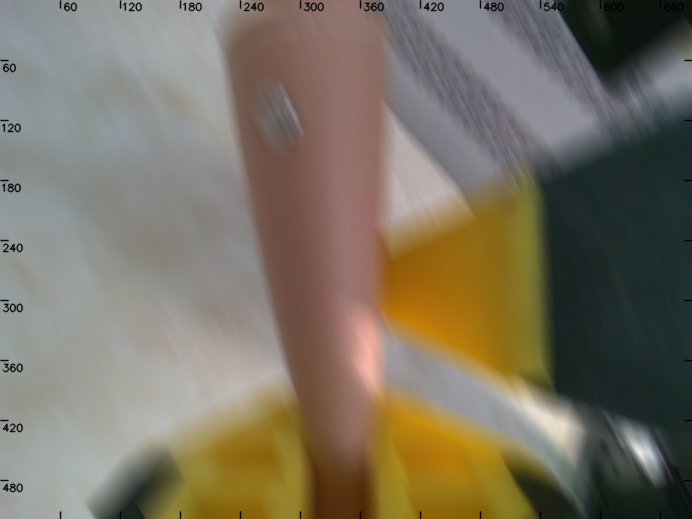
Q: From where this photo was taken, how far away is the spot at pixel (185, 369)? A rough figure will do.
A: about 25 cm
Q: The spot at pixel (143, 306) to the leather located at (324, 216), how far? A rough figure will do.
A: about 23 cm
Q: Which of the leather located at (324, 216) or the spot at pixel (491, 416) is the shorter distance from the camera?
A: the leather located at (324, 216)
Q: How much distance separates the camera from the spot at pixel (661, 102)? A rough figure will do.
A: about 51 cm
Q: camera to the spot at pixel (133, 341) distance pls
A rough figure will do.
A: about 25 cm
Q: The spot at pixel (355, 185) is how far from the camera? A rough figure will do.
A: about 6 cm
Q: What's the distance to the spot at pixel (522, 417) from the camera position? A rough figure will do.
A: about 40 cm
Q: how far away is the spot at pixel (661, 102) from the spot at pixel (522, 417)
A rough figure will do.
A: about 42 cm
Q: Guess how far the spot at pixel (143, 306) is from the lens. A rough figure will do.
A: about 26 cm
